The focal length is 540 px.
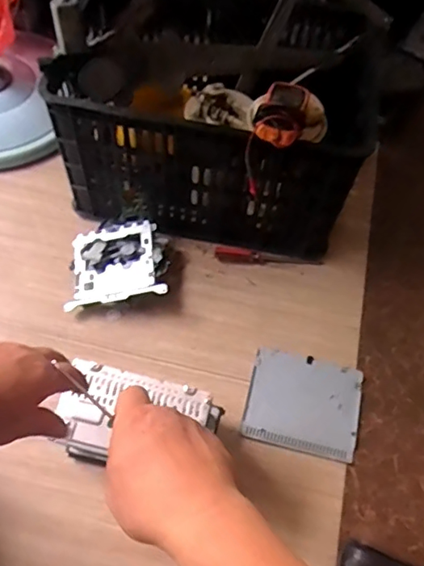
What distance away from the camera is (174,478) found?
1.088ft

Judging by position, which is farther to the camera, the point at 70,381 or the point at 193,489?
the point at 70,381

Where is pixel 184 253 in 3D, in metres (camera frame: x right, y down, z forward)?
(-0.051, -0.054, 1.019)

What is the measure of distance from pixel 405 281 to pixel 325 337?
0.209 metres

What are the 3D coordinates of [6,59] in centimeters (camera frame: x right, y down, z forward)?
(-44.6, -48.6, 119.5)

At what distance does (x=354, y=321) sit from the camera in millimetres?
964

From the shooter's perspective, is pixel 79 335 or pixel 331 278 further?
pixel 331 278

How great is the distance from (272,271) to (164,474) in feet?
2.315

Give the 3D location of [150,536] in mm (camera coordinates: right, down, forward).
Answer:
(-36, 149, 317)

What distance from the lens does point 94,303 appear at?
91.6 cm

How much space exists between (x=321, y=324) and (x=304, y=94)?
0.388 metres

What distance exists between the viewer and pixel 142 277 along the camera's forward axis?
915mm

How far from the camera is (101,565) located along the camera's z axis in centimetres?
74.6

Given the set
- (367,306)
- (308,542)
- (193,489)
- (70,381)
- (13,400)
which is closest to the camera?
(193,489)

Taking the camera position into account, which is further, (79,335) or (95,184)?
(95,184)

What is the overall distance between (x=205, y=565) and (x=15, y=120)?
106.6cm

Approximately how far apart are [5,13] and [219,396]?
0.999 metres

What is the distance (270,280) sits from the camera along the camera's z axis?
1.004 metres

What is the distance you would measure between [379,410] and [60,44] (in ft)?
2.472

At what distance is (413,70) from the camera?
1.197m

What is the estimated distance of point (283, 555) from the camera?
0.935ft

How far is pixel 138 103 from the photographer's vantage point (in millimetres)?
933

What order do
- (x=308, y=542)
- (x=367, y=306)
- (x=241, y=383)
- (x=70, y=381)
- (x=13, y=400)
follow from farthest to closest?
(x=367, y=306), (x=241, y=383), (x=308, y=542), (x=70, y=381), (x=13, y=400)
